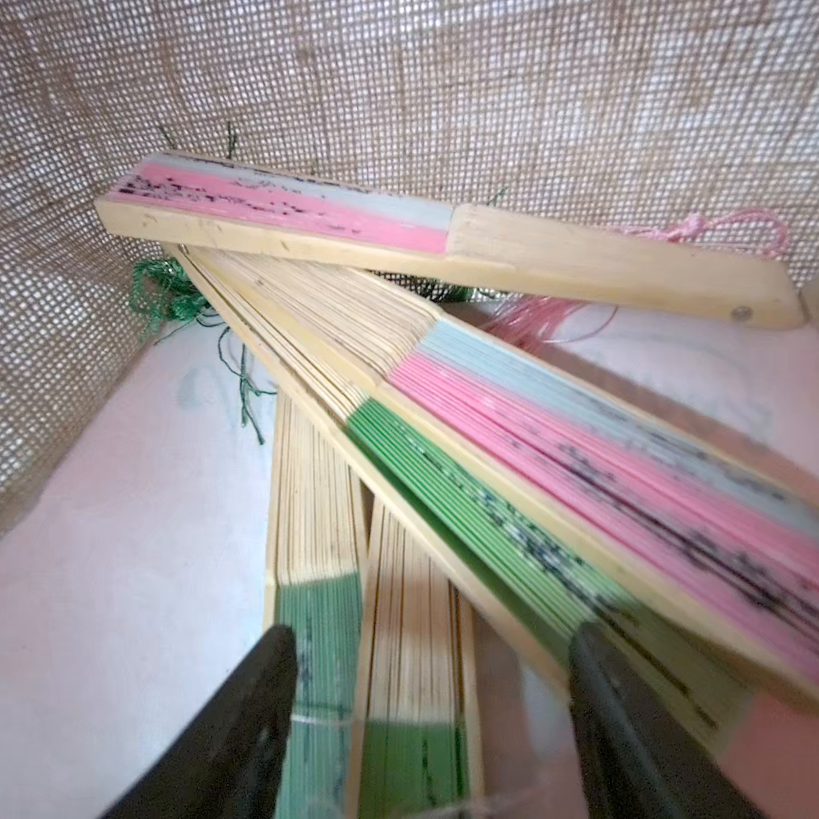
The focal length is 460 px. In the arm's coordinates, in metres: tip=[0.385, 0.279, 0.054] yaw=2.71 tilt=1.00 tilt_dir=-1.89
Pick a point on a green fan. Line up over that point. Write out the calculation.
Green fan: pixel (320, 610)
Going straight down, the gripper lands at: (441, 657)
Error right in the image ≈ -0.031 m
Error up in the image ≈ 0.009 m
Image right, in the arm's axes = (cos(yaw), sin(yaw)) = (cos(2.71), sin(2.71)) = (-0.908, 0.418)
Image up, in the arm's axes = (-sin(yaw), cos(yaw)) = (-0.418, -0.908)
Move = error right × image right + error up × image up = -0.031 × (-0.908, 0.418) + 0.009 × (-0.418, -0.908) = (0.024, -0.021) m
Goal = tip + move = (0.385, 0.279) + (0.024, -0.021) = (0.409, 0.258) m
Distance to move = √(0.024² + (-0.021)²) = 0.032 m
Lined up already (within 0.02 m)? 0.032 ≥ 0.02, so no
